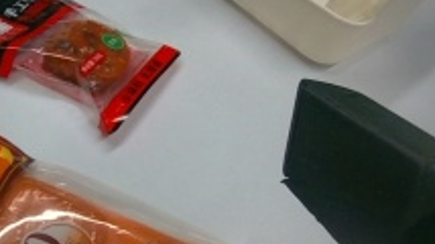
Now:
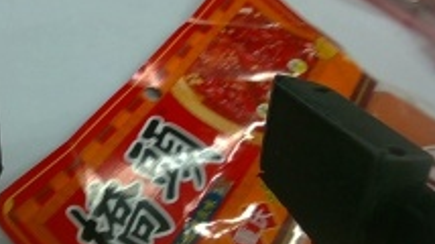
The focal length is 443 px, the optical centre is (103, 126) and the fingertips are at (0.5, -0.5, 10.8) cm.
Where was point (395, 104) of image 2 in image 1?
[32, 189]
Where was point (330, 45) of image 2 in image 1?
out of view
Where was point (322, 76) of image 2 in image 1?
out of view
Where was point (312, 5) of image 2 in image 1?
out of view
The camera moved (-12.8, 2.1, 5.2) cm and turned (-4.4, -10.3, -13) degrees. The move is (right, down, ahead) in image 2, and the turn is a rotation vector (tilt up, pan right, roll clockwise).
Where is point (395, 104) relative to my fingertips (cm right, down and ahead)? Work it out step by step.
Same point in image 1: (32, 189)
Lens distortion: small
With the camera's turn undone = (32, 189) rotated by (4.4, 10.3, 13) degrees = (104, 146)
Disparity in x = 104 - 395 = -291 px
Pixels from centre = 104 - 103 = 1 px
Depth = (focal length * move right - pixels from centre * move ahead) / disparity = (443 * (-12.8) - 1 * 5.2) / (-291) = (-5670.4 - 5.2) / (-291) = -5675.6 / (-291) = 19.5 cm
Right of the camera ~ 13.0 cm
Down from the camera ~ -1.0 cm
Offset = (right, down, depth) - fingertips = (13.0, -1.0, 19.5) - (0.5, -0.5, 10.8) = (12.5, -0.5, 8.7) cm
Would the fingertips close on that exact spot? no
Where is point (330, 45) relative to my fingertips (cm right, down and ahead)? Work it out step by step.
Same point in image 1: out of view, so can't triangulate
Depth ~ 21.5 cm
Right of the camera = (x - centre x) * depth / focal length = (330 - 103) * 21.5 / 443 = 11.0 cm
Down from the camera = (y - centre y) * depth / focal length = (45 - 126) * 21.5 / 443 = -3.9 cm
Offset = (right, down, depth) - fingertips = (11.0, -3.9, 21.5) - (0.5, -0.5, 10.8) = (10.5, -3.4, 10.7) cm
Would the fingertips close on that exact spot? no
